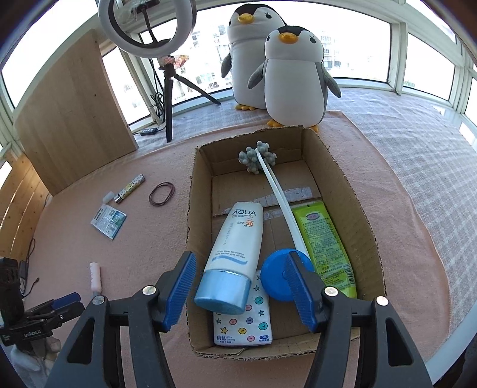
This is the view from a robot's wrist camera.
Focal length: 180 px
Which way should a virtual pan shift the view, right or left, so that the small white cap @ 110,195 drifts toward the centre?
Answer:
left
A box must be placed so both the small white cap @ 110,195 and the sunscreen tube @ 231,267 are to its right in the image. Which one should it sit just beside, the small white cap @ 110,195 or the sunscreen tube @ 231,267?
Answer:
the small white cap
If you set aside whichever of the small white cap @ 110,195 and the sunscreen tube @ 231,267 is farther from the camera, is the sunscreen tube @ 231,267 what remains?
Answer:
yes
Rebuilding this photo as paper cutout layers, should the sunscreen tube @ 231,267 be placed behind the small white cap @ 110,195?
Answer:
no
